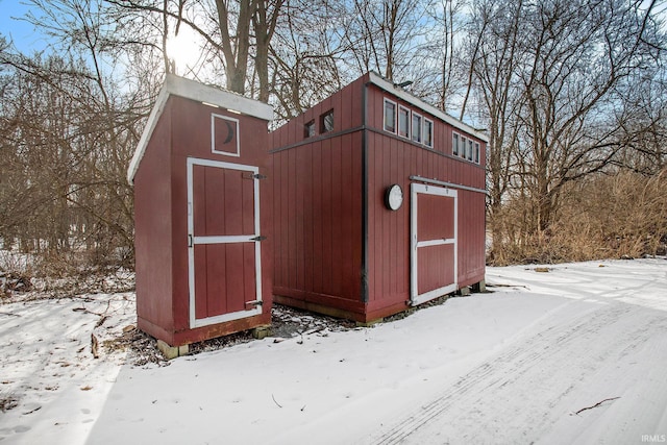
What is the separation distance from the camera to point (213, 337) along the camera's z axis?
3303 mm

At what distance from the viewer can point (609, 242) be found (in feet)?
36.9

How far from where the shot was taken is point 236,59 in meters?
7.11

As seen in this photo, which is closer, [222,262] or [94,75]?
[222,262]

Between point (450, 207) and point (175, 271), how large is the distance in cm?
428

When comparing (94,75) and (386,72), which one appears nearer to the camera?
(94,75)

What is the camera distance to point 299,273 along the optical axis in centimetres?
496

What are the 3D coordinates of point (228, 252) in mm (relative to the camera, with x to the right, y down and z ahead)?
(-1028, 297, 3410)

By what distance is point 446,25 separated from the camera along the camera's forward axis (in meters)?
12.7

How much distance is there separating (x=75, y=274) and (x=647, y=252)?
1555 cm

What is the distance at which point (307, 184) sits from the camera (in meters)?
4.84

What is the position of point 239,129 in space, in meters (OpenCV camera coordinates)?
(-0.95, -0.94, 3.51)

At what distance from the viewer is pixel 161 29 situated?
22.7ft

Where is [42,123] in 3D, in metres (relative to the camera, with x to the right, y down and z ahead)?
(-4.83, -1.64, 5.77)

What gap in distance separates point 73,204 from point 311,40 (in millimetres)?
6166

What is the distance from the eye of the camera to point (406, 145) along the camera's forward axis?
4719 mm

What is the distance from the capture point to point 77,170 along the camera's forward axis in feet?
20.2

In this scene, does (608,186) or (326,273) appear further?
(608,186)

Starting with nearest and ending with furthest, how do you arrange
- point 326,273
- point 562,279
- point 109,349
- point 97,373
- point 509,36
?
point 97,373 → point 109,349 → point 326,273 → point 562,279 → point 509,36

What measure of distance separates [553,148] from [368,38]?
815cm

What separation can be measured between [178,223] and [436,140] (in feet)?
13.1

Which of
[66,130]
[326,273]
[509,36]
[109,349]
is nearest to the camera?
[109,349]

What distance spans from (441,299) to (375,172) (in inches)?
106
